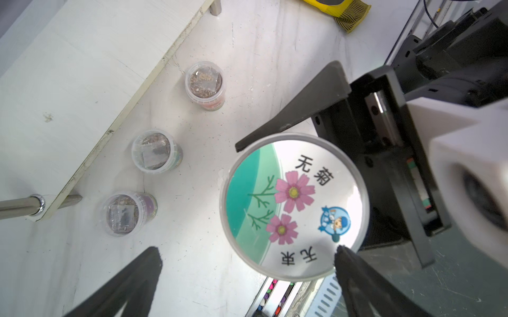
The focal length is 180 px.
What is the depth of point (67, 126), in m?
0.289
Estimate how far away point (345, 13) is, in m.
0.380
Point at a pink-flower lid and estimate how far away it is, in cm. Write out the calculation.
Pixel: (294, 205)
Endpoints: (220, 207), (368, 207)
Size in pixels = 368 − 220 = 148 px
Physical size ≈ 8.2 cm
Depth = focal length × physical size ÷ size in pixels = 180 × 8.2 ÷ 148 = 10.0 cm
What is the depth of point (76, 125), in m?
0.290
